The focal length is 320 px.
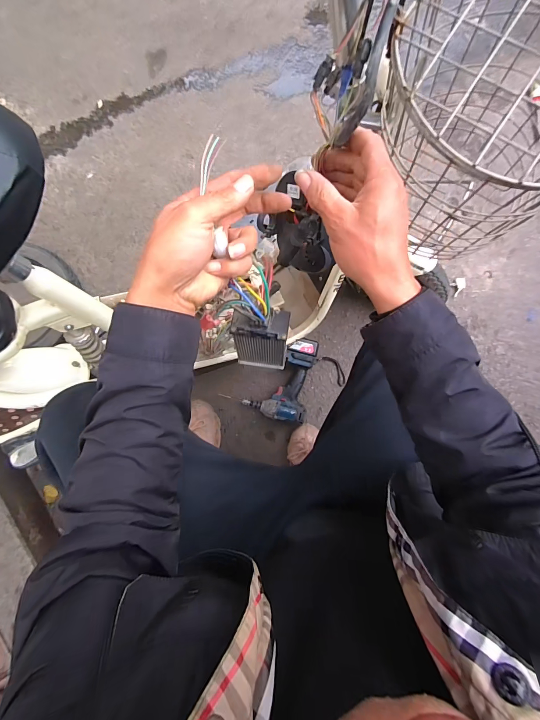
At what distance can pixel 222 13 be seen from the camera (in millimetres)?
1083

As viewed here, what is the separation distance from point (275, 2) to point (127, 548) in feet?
5.292

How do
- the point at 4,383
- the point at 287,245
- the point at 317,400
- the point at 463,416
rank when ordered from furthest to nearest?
the point at 317,400 → the point at 4,383 → the point at 287,245 → the point at 463,416

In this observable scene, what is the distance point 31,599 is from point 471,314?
122.0cm

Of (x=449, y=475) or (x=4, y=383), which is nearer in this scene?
(x=449, y=475)

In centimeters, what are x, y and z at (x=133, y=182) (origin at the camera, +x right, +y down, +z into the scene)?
(-41.6, -54.0, 98.7)

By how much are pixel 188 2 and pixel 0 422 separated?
1398mm

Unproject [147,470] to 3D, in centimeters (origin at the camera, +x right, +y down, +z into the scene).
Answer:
(-11.5, 10.3, 30.3)

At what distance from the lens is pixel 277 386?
95.1cm

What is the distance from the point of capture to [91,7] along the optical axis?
1.075m

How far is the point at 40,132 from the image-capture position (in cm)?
100.1

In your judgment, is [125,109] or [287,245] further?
[125,109]

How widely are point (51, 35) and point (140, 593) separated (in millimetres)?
1603

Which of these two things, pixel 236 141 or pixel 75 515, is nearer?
pixel 75 515

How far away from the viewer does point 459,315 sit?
42.06 inches

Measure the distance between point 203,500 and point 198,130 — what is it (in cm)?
110.0

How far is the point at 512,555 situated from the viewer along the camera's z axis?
0.240m

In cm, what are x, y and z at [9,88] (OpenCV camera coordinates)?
(-82.5, -85.9, 102.5)

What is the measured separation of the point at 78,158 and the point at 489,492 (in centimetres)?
129.2

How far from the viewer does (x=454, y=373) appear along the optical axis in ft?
0.963

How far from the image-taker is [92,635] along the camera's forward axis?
0.695 ft

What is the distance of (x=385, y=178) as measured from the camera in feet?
0.907

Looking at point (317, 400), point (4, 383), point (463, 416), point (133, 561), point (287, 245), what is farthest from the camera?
point (317, 400)
